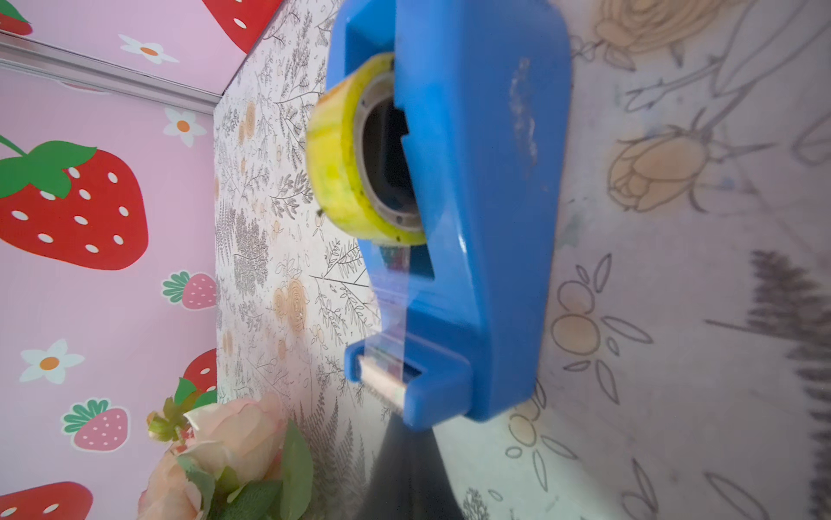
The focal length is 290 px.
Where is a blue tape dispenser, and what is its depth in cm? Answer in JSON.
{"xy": [439, 120], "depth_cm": 6.0}
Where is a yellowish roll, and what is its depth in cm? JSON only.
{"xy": [344, 201], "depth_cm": 6.7}
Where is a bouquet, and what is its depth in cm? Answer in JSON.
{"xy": [235, 468], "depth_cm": 19.3}
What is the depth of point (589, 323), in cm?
8.3
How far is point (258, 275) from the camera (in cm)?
32.5
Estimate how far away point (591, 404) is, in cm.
8.3
